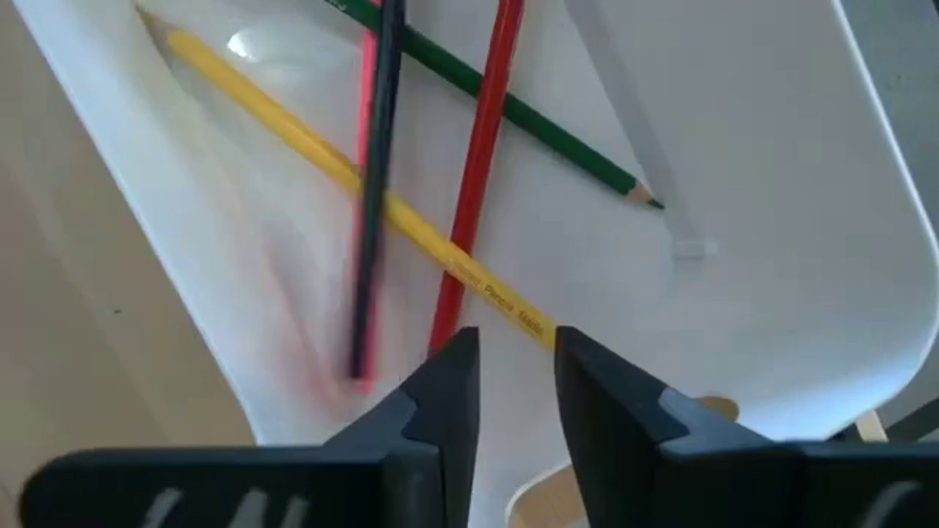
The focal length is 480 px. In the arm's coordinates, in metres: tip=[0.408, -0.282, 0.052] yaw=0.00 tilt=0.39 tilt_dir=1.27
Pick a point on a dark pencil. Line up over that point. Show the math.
Dark pencil: at (367, 286)
Going straight down, the gripper lands at: (491, 321)
Offset right in the image ≈ -0.041 m
Offset up in the image ≈ 0.012 m
Image right, in the arm's axes = (cos(yaw), sin(yaw)) = (cos(0.00), sin(0.00)) = (1.000, 0.000)
Image up, in the arm's axes = (-sin(yaw), cos(yaw)) = (0.000, 1.000)
Move = offset right × image right + offset up × image up = -0.041 × (1.000, 0.000) + 0.012 × (0.000, 1.000) = (-0.041, 0.012) m
Goal = tip + move = (0.408, -0.282) + (-0.041, 0.012) = (0.367, -0.270) m
Distance to move = √((-0.041)² + 0.012²) = 0.043 m
Lined up before the move (within 0.02 m)? 0.043 ≥ 0.02, so no
